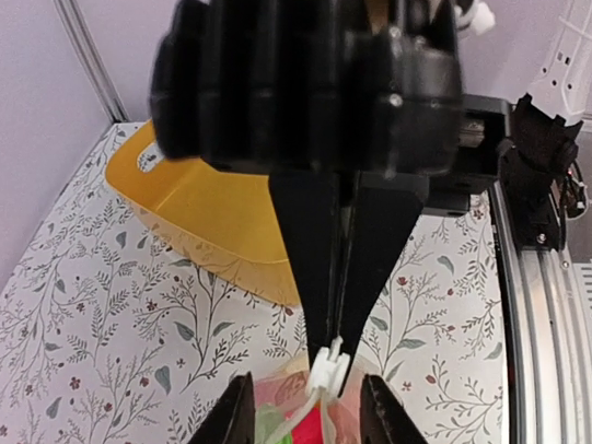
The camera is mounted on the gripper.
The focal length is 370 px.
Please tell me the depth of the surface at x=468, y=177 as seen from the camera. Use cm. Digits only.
11.7

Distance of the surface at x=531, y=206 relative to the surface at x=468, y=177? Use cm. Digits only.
39.3

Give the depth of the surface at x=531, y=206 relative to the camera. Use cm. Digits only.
42.1

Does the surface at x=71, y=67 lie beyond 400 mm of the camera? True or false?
true

